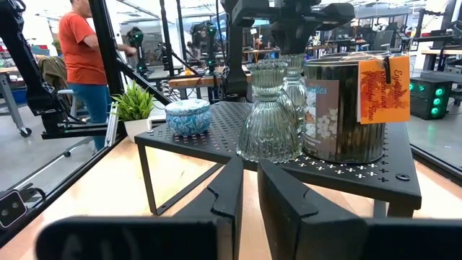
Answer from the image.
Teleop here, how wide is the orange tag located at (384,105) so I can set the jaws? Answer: Just about 1.5 in.
